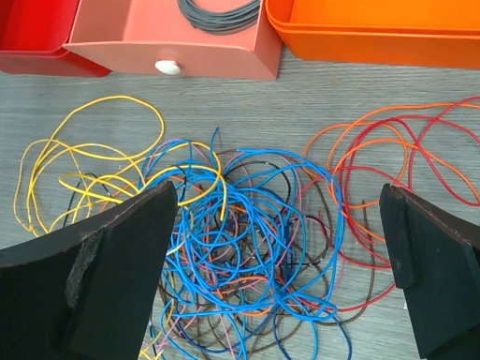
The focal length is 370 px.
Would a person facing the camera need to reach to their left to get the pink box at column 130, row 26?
no
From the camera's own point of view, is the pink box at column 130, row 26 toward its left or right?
left
